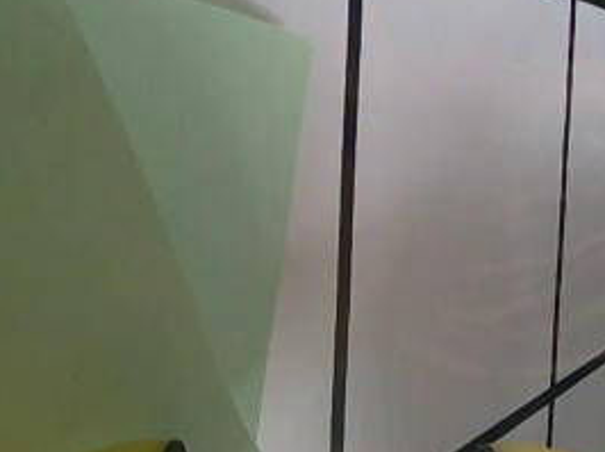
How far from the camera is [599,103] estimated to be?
239mm

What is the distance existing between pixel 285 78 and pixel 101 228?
4.0 cm

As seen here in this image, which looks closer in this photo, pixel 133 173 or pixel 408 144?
pixel 133 173

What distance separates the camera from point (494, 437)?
0.20m

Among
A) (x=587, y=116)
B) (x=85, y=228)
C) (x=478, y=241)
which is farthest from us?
(x=587, y=116)

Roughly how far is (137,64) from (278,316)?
0.144 ft

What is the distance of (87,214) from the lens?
93mm

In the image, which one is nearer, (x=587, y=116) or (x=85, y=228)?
(x=85, y=228)

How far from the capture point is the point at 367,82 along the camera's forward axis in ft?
0.46

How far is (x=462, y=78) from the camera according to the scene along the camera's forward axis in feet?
0.55

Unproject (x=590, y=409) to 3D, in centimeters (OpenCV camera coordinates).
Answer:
(8.1, 5.2, 25.7)

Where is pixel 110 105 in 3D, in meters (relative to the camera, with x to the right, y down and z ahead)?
(-0.020, -0.013, 0.094)

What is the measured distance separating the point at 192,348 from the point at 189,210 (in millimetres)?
17

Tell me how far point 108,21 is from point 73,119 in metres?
0.01

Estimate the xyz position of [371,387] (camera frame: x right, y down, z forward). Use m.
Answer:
(0.011, 0.026, 0.151)

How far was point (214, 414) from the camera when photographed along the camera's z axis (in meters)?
0.11

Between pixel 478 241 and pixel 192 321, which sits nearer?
pixel 192 321

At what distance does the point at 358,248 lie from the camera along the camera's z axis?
14.3 centimetres

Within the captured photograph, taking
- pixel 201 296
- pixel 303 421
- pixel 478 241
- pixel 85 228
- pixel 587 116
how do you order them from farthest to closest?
pixel 587 116, pixel 478 241, pixel 303 421, pixel 201 296, pixel 85 228

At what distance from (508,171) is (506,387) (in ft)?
0.16

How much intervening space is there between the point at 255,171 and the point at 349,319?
0.04 m

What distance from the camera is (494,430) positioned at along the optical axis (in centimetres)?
19.8

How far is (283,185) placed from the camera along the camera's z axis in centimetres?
12.5
